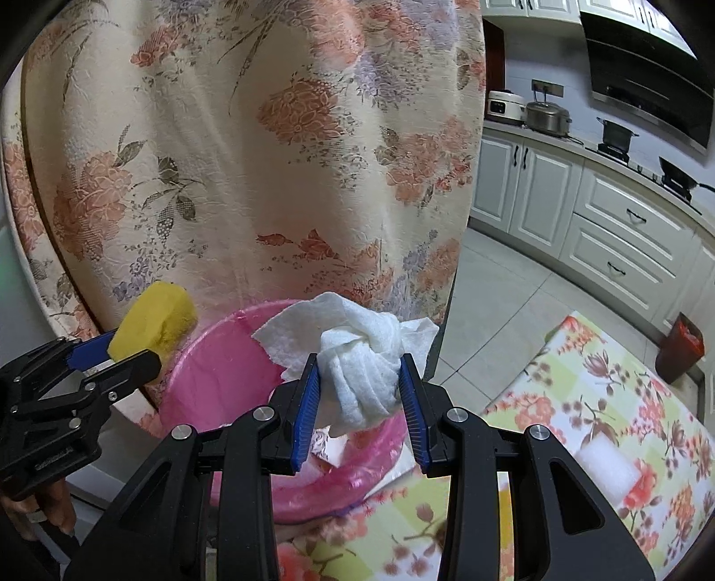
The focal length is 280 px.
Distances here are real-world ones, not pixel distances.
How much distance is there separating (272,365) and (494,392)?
860 millimetres

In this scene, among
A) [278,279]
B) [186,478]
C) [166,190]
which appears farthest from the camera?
[278,279]

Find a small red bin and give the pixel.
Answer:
(681, 342)

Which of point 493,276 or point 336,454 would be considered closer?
point 336,454

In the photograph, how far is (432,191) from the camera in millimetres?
407

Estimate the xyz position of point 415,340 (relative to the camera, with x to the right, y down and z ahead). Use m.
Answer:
(0.031, 0.025, 0.150)

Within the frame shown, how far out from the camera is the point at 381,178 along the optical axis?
12.82 inches

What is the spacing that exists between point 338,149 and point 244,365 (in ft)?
0.938

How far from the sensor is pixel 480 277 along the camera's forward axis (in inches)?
55.47

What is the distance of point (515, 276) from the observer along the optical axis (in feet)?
4.565

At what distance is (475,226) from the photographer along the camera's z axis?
1788mm

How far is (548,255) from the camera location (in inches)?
54.08

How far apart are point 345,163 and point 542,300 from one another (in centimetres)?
138.9

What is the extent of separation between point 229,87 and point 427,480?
42.3 centimetres

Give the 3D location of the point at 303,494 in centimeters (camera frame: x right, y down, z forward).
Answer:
(-3.9, 13.8, 15.1)

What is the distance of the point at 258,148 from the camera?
0.776 ft

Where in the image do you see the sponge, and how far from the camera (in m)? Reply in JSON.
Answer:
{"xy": [154, 323], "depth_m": 0.131}

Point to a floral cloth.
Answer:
(603, 424)

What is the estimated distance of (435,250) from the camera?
484mm

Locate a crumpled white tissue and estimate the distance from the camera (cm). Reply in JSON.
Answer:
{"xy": [357, 352], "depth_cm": 10.6}

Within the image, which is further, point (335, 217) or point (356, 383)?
point (335, 217)
